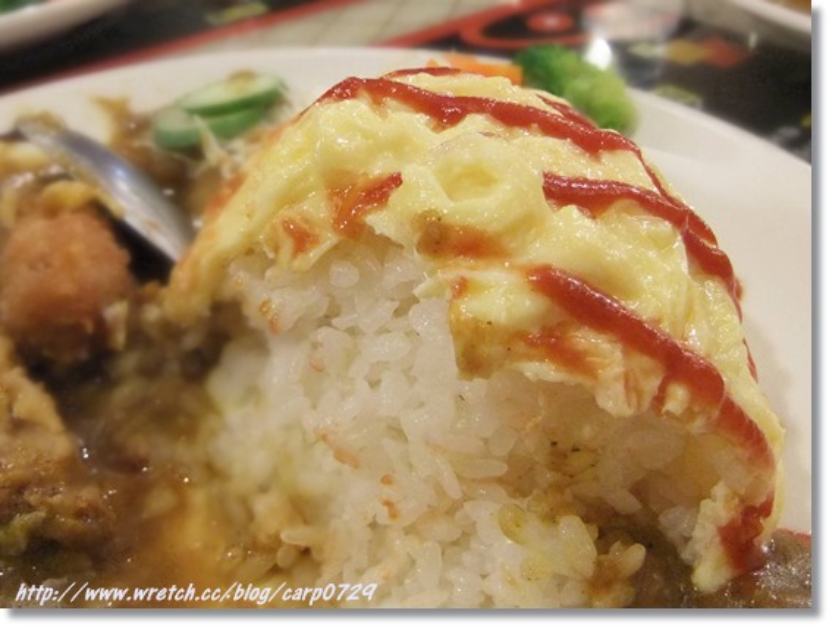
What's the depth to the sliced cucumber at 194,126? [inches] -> 14.9 inches
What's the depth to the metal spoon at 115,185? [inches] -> 14.1 inches
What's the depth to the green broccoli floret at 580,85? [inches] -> 14.3 inches
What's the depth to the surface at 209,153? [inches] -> 14.7 inches
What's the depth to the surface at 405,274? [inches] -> 11.4 inches
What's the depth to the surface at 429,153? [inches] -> 10.8 inches
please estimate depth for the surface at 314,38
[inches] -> 16.1 inches
